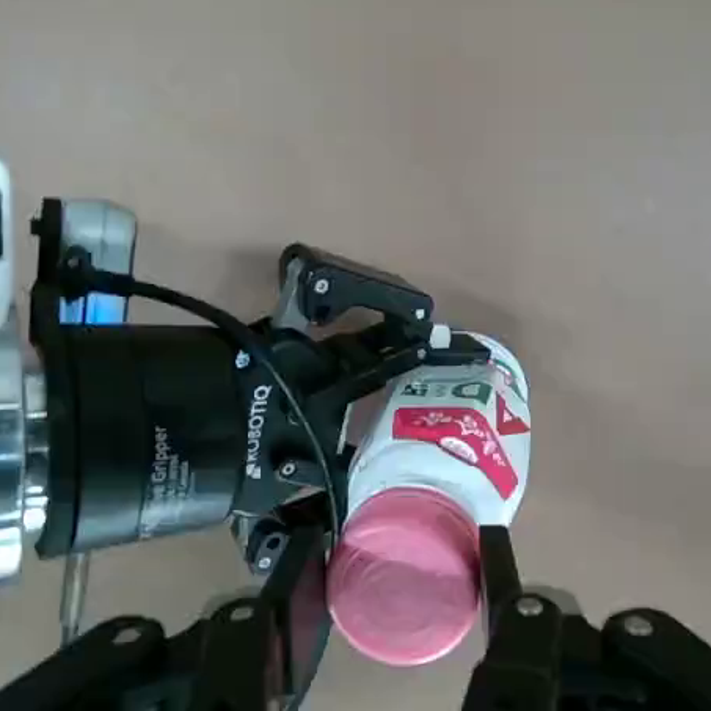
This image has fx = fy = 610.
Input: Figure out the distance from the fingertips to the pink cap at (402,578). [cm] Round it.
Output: Around 1 cm to the pink cap at (402,578).
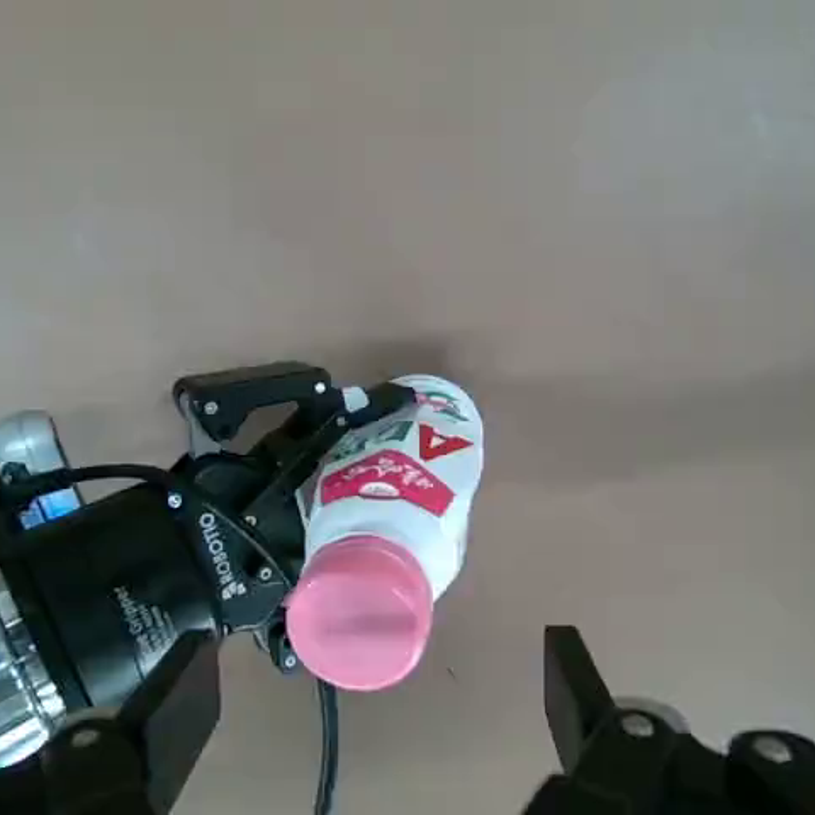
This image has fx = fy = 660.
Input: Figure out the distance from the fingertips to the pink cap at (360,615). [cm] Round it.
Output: Around 3 cm to the pink cap at (360,615).
